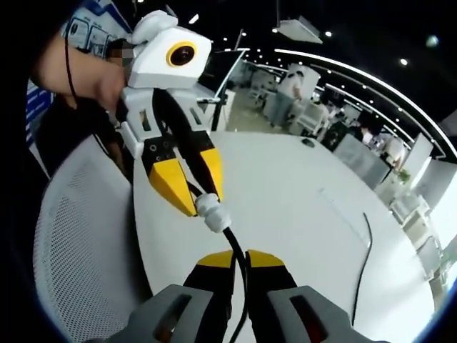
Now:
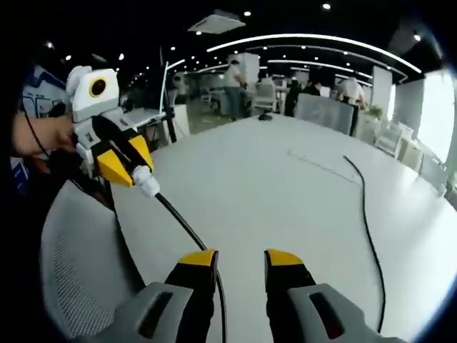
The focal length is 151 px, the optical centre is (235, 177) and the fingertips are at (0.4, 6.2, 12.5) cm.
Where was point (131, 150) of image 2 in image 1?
[202, 169]
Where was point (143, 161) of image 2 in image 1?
[213, 187]
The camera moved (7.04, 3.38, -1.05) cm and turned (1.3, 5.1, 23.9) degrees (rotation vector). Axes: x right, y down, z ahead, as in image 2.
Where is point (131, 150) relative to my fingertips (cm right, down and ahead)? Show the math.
Match in image 1: (202, 169)
Lens distortion: too large to triangulate
Depth ≈ 14.0 cm
Right of the camera ≈ -11.7 cm
Down from the camera ≈ -3.1 cm
Offset = (right, down, depth) - fingertips = (-11.7, -3.1, 14.0) - (0.4, 6.2, 12.5) = (-12.1, -9.3, 1.5) cm
Between the fingers? no
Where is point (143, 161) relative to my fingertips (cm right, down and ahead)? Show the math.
Match in image 1: (213, 187)
Lens distortion: too large to triangulate
Depth ≈ 14.0 cm
Right of the camera ≈ -9.8 cm
Down from the camera ≈ -1.8 cm
Offset = (right, down, depth) - fingertips = (-9.8, -1.8, 14.0) - (0.4, 6.2, 12.5) = (-10.2, -8.0, 1.5) cm
Between the fingers? no
